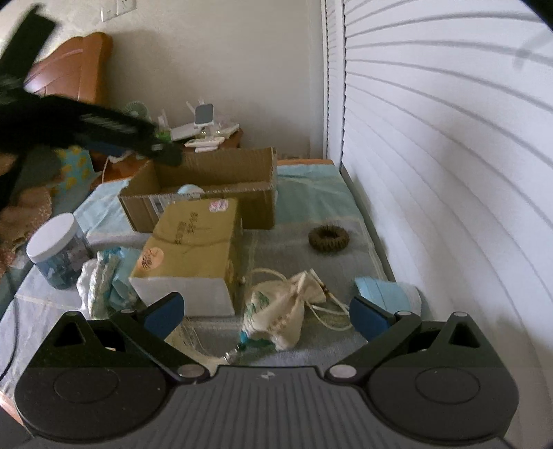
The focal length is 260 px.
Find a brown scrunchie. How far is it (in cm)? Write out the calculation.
Location: (327, 237)
Endpoints: (308, 238), (349, 238)
Size in pixels = 349 - 308 = 41 px
Actual size ~ 4.7 cm
Distance = focal length * actual size / size in pixels = 260 * 4.7 / 41 = 29.8 cm
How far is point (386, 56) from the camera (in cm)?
22.3
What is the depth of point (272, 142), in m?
1.006
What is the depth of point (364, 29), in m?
0.263
